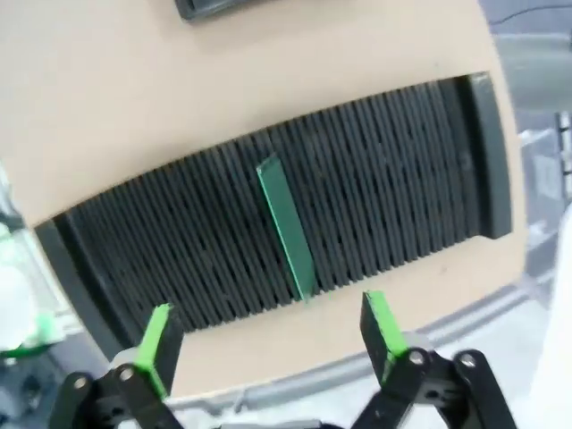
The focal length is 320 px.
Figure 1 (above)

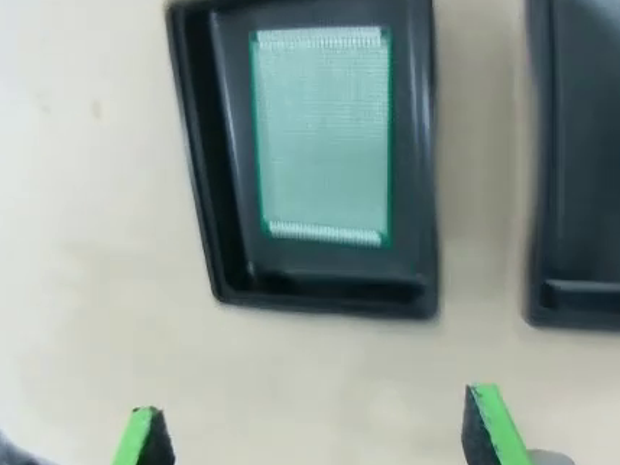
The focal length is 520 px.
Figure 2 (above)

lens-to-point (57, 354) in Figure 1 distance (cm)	137.7
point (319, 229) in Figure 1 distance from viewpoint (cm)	31.0
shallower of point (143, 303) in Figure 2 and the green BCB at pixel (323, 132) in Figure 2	green BCB at pixel (323, 132) in Figure 2
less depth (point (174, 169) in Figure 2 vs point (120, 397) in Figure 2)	point (174, 169) in Figure 2
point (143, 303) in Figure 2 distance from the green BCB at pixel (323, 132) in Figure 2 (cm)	20.3
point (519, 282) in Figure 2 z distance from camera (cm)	28.0
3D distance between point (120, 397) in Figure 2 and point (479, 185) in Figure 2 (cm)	36.9
